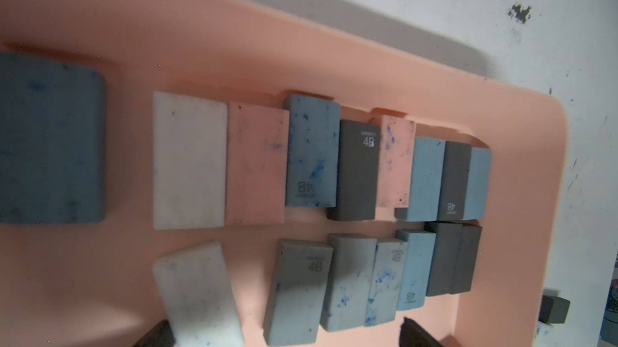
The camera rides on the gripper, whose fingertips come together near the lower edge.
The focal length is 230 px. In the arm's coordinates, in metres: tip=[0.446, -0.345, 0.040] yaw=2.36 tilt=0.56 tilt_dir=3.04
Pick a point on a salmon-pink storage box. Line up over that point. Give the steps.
Salmon-pink storage box: at (56, 296)
Spot straight below the gripper: (273, 313)
Offset right in the picture ≈ -0.077 m
Offset up in the picture ≈ 0.019 m
Picture right, in the arm's axes = (cos(yaw), sin(yaw)) = (cos(2.36), sin(2.36)) = (-0.710, 0.704)
Picture up, in the arm's axes = (-sin(yaw), cos(yaw)) = (-0.704, -0.710)
Move = offset right · picture right + offset up · picture up = -0.077 · (-0.710, 0.704) + 0.019 · (-0.704, -0.710) = (0.041, -0.068) m
Goal = tip + move = (0.446, -0.345) + (0.041, -0.068) = (0.487, -0.413) m
Distance to move = √(0.041² + (-0.068)²) = 0.079 m
Lined up before moving (within 0.02 m)? 0.079 ≥ 0.02, so no
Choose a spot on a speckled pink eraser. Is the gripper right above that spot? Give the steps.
Speckled pink eraser: at (257, 145)
Spot straight below the gripper: (273, 313)
Offset right in the picture ≈ -0.006 m
Offset up in the picture ≈ 0.070 m
Picture right, in the arm's axes = (cos(yaw), sin(yaw)) = (cos(2.36), sin(2.36)) = (-0.710, 0.704)
Picture up, in the arm's axes = (-sin(yaw), cos(yaw)) = (-0.704, -0.710)
Move = offset right · picture right + offset up · picture up = -0.006 · (-0.710, 0.704) + 0.070 · (-0.704, -0.710) = (-0.045, -0.054) m
Goal = tip + move = (0.446, -0.345) + (-0.045, -0.054) = (0.401, -0.399) m
Distance to move = √((-0.045)² + (-0.054)²) = 0.070 m
Lined up (within 0.02 m)? 0.070 ≥ 0.02, so no
